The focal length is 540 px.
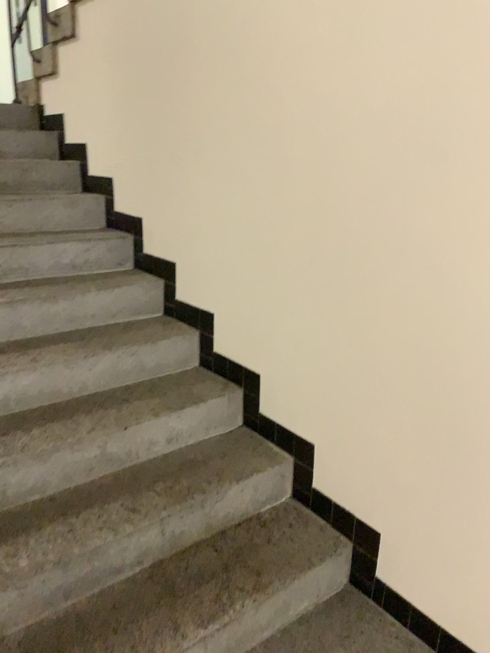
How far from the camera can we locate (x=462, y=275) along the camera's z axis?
1315 millimetres

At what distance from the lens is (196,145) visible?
6.97ft

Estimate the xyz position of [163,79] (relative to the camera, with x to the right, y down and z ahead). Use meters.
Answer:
(-0.33, -0.99, 2.23)

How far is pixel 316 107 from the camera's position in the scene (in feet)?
5.26

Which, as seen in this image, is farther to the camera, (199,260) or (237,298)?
(199,260)

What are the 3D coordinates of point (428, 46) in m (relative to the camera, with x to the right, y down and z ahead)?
(0.44, -0.65, 1.29)

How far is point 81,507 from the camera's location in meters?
1.63

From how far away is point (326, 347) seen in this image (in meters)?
1.73

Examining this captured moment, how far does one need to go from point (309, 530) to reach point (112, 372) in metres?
0.92

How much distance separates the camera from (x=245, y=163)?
1911mm

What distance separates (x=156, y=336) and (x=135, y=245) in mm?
638

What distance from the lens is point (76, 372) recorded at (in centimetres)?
199

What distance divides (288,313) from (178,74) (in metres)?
1.07

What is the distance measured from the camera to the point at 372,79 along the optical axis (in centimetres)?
143

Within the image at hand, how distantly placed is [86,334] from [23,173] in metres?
1.17

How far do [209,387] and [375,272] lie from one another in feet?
2.92

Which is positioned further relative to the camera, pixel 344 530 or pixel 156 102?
pixel 156 102

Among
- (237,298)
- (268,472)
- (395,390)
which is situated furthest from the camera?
(237,298)

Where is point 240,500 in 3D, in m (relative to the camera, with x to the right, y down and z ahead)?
(-0.01, 0.61, 1.84)

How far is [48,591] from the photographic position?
4.75 feet

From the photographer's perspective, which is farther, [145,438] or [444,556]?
[145,438]

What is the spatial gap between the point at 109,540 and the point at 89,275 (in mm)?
1273

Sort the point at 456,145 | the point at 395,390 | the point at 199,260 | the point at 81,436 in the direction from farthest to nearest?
the point at 199,260
the point at 81,436
the point at 395,390
the point at 456,145
